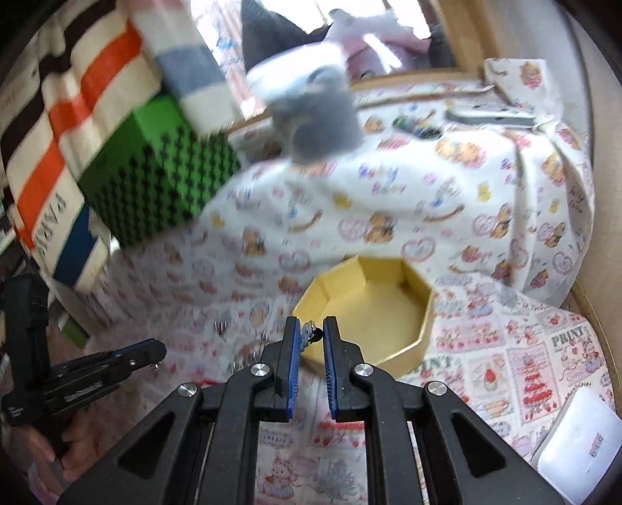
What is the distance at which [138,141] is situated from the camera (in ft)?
0.518

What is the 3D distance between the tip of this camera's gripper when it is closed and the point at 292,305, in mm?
151

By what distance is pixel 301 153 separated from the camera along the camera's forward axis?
0.202 meters

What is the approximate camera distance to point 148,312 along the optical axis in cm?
38.5

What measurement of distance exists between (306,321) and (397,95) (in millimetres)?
277

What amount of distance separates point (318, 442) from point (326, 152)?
24.4cm

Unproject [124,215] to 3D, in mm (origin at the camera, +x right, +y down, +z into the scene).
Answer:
(-231, -58, 224)

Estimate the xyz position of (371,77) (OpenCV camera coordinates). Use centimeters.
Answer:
(8.3, -25.5, 25.0)

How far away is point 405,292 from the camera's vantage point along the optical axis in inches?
9.04

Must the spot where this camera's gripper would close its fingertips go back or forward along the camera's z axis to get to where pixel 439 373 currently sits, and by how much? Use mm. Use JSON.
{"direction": "forward", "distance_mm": 25}

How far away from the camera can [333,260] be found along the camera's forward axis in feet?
0.824

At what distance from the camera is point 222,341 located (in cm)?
27.1

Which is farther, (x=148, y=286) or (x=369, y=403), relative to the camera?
(x=148, y=286)

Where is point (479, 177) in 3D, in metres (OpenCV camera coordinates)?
(0.143, -0.072, 0.157)

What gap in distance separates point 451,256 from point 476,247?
0.030 m

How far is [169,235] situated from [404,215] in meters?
0.274

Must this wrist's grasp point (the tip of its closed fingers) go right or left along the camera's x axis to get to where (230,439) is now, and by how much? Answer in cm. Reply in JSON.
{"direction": "left", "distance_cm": 2.1}

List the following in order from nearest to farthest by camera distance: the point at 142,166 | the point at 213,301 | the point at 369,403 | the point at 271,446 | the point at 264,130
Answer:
the point at 369,403 → the point at 271,446 → the point at 142,166 → the point at 264,130 → the point at 213,301

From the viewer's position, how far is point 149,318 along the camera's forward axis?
0.368m

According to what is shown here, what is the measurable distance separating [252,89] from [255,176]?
9.1 cm

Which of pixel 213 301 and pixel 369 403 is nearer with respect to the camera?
pixel 369 403

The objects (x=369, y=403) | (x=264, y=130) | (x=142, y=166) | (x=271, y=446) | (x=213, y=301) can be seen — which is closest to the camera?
(x=369, y=403)

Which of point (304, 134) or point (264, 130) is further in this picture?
point (264, 130)

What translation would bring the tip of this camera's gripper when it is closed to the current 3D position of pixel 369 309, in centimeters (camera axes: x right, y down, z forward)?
(5.8, 1.2, 10.5)

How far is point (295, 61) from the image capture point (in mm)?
140

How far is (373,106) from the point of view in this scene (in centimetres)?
23.3

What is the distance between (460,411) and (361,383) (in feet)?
0.116
